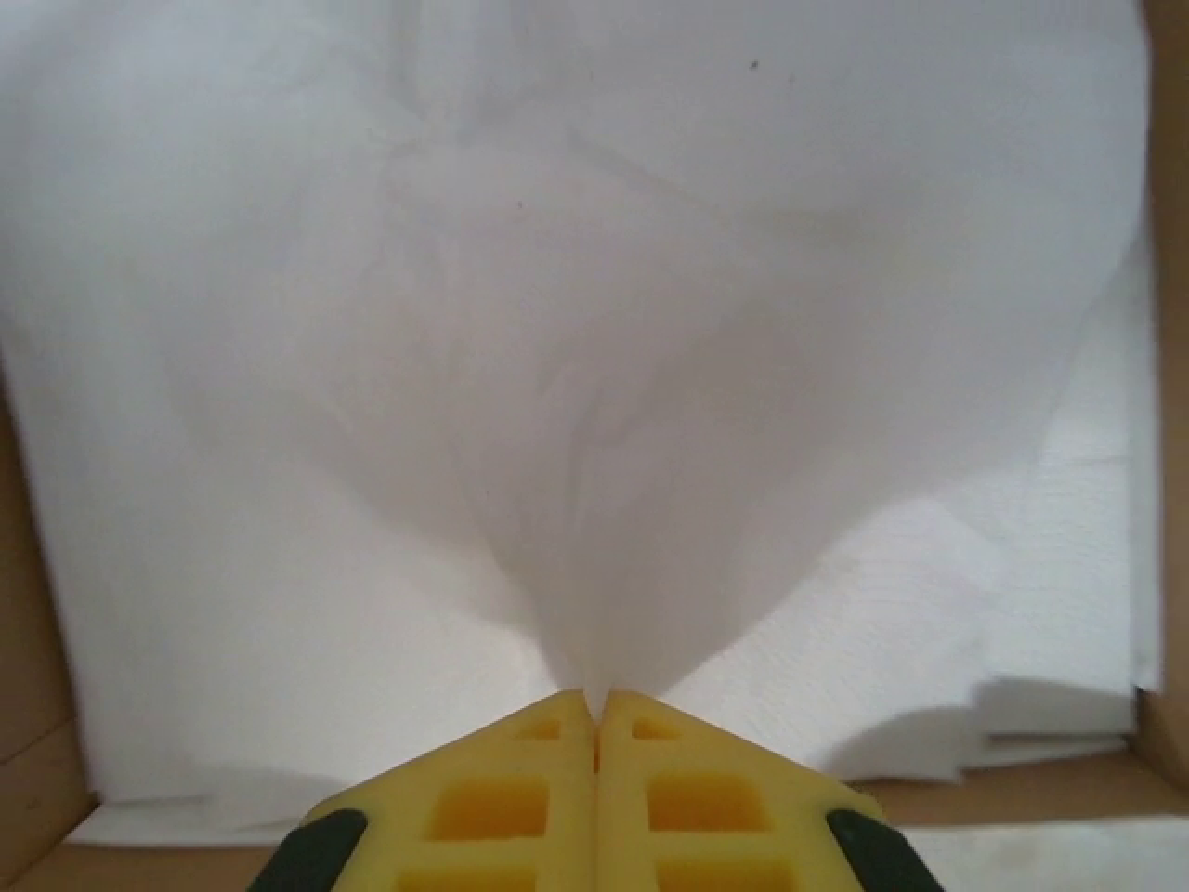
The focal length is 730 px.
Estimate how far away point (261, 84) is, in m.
0.118
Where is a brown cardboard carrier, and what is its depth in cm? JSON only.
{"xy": [47, 800], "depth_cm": 13.8}
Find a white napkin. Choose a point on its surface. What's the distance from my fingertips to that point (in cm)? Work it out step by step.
Where the fingertips would meet: at (599, 730), depth ≈ 9.3 cm
White napkin: at (476, 357), depth ≈ 12.3 cm
Ahead = object depth - fingertip depth = 12.3 - 9.3 = 3.0 cm
Right of the fingertips ≈ -2.0 cm
Down from the fingertips ≈ -5.1 cm
Straight-line distance = √(ahead² + right² + down²) = √(3.0² + (-2.0)² + (-5.1)²) = 6.2 cm
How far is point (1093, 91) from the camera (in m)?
0.108
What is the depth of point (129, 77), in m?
0.118
